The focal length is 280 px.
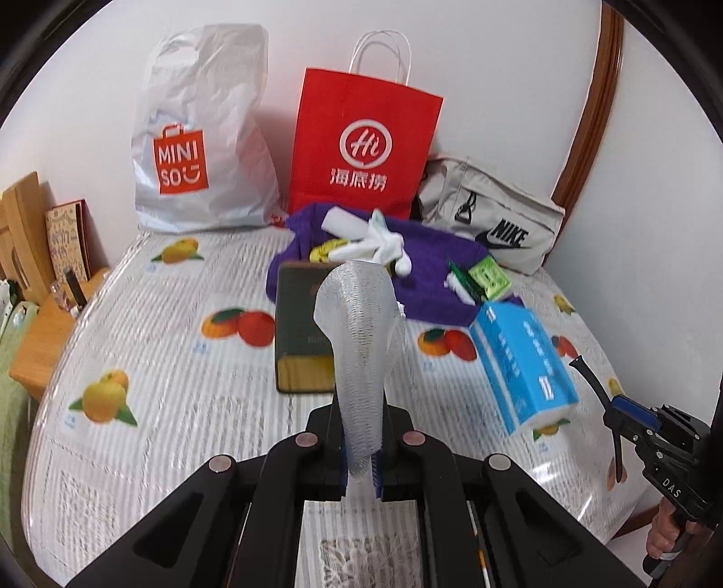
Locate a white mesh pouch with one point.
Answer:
[356, 326]

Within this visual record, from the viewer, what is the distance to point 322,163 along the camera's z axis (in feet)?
1.333

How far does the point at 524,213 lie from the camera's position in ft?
1.532

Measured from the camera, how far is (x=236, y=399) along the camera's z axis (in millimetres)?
225

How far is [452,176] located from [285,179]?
325 millimetres

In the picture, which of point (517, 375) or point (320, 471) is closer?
point (320, 471)

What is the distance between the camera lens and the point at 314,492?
63 millimetres

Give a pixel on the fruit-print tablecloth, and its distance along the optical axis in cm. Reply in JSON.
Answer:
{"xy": [158, 343], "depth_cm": 23.8}

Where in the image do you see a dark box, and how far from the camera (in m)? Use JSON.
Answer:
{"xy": [301, 334], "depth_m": 0.215}

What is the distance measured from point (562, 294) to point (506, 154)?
0.372m

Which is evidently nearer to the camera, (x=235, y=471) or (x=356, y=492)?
(x=235, y=471)

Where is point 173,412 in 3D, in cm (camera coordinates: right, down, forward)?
(-16.3, 8.7, 19.6)

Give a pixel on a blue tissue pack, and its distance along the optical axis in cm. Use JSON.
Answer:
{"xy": [523, 361], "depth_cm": 25.5}

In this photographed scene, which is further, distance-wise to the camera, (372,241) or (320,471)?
(372,241)

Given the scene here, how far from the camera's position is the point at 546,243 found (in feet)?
1.635

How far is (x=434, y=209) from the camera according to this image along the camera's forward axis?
0.504m

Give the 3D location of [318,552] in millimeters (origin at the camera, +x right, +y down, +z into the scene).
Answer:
(-28, 174, 147)

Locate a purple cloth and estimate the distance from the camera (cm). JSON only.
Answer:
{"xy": [434, 253], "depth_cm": 48.1}

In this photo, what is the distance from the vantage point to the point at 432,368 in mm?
299

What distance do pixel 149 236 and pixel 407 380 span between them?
45.5 cm

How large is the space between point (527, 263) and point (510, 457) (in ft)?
1.461

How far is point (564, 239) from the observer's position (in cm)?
63.9
